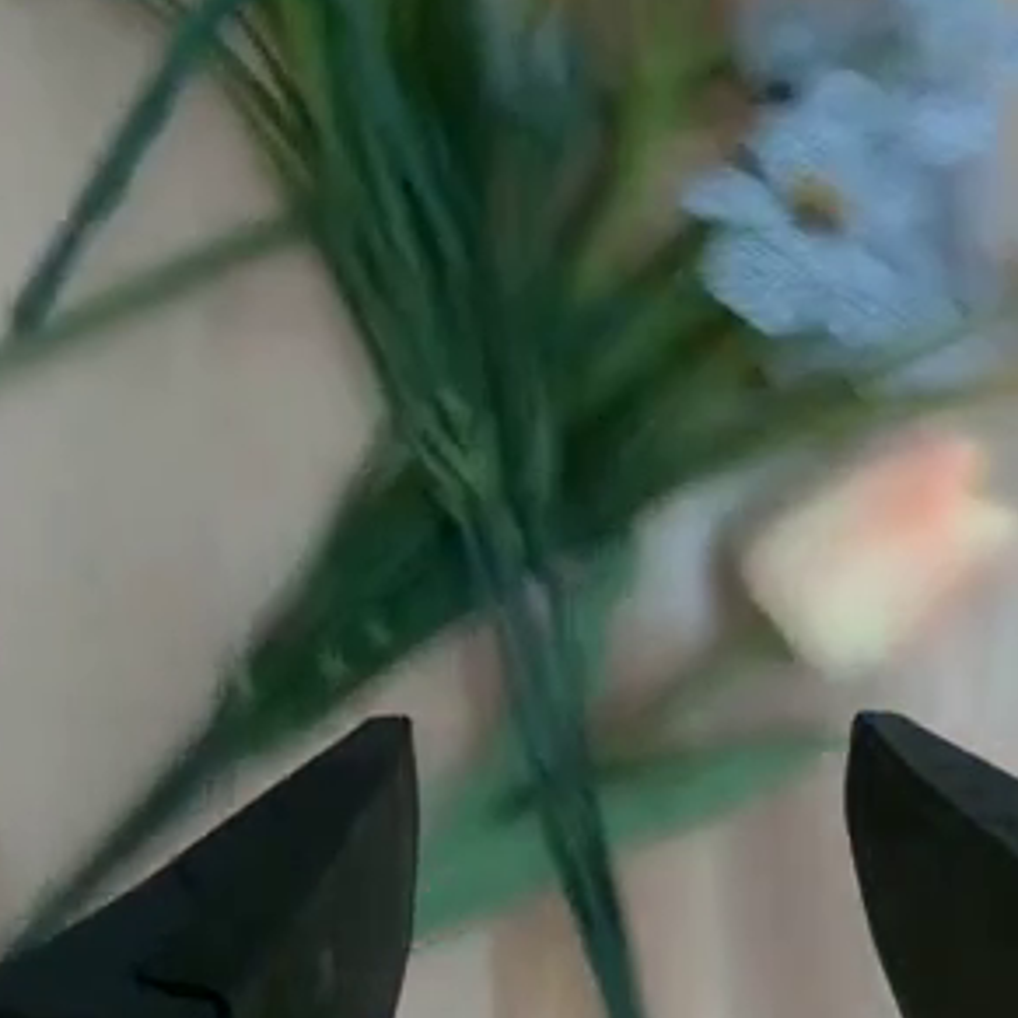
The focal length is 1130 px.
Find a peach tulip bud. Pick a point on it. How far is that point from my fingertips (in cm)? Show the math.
Where the fingertips would meet: at (638, 768), depth ≈ 10.9 cm
Peach tulip bud: at (876, 550), depth ≈ 18.8 cm
Ahead = object depth - fingertip depth = 18.8 - 10.9 = 7.9 cm
Right of the fingertips ≈ 4.7 cm
Down from the fingertips ≈ -2.3 cm
Total distance = √(ahead² + right² + down²) = √(7.9² + 4.7² + (-2.3)²) = 9.5 cm
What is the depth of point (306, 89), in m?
0.199
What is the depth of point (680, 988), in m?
0.215
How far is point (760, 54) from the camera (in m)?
0.211
